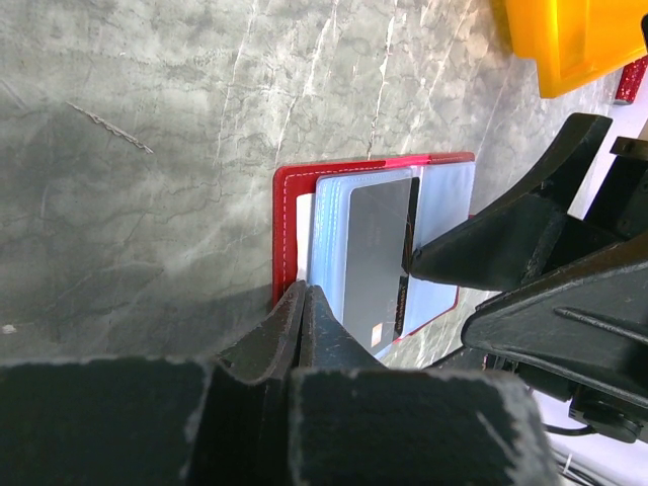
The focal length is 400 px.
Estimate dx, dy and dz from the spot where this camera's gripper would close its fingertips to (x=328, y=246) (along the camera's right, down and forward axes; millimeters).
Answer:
(8, -17, 5)

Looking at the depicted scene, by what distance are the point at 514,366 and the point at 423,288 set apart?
27.5cm

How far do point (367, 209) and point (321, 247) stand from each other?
0.094ft

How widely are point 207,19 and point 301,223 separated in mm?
70

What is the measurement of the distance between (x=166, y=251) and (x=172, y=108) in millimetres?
39

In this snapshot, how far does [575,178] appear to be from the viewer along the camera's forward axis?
19.9 centimetres

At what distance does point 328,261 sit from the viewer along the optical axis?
0.511ft

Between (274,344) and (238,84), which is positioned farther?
(238,84)

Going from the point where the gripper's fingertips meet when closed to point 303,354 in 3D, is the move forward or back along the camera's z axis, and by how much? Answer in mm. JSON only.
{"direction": "back", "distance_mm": 65}

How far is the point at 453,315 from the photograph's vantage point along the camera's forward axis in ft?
0.969

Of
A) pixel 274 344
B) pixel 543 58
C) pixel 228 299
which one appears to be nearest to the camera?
pixel 274 344

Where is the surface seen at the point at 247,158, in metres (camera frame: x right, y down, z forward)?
(-0.024, -0.027, 0.124)

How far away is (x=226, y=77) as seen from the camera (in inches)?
4.41

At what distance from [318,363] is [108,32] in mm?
86

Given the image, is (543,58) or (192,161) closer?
(192,161)

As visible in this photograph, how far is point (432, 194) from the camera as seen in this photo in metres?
0.207

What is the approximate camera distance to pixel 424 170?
7.79 inches

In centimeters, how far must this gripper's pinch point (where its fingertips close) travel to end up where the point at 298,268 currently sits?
1.0

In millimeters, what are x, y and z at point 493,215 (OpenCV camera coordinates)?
(86, -15, 199)

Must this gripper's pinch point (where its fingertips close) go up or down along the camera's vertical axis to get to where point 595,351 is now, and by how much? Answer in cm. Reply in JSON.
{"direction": "down", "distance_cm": 2.4}

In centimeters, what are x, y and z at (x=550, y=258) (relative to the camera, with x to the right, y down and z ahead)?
(12.4, 0.7, 21.5)

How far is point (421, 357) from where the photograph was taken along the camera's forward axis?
0.271 metres

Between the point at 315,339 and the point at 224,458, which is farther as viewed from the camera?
the point at 315,339

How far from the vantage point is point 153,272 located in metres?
0.110

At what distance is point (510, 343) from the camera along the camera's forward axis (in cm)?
14.9

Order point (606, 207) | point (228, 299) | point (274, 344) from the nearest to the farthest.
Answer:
point (274, 344)
point (228, 299)
point (606, 207)
